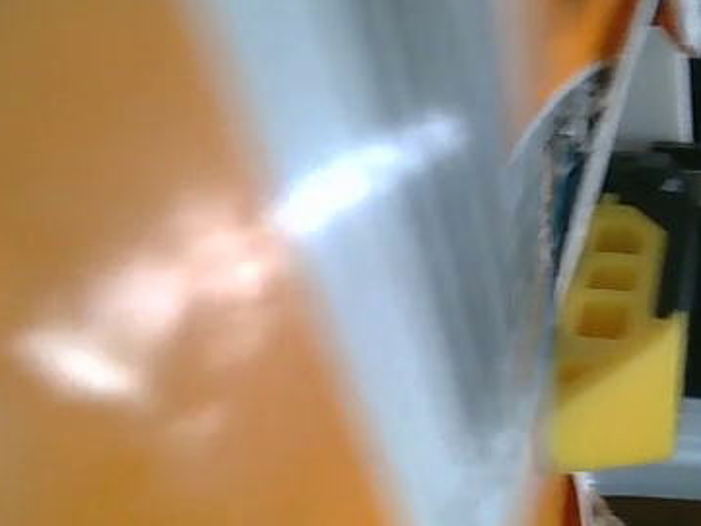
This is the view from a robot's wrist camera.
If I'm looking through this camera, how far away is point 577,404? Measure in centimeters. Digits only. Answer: 14.0
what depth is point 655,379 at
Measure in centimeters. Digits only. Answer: 14.5
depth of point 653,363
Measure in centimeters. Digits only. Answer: 14.4
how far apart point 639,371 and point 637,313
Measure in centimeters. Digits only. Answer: 1.3
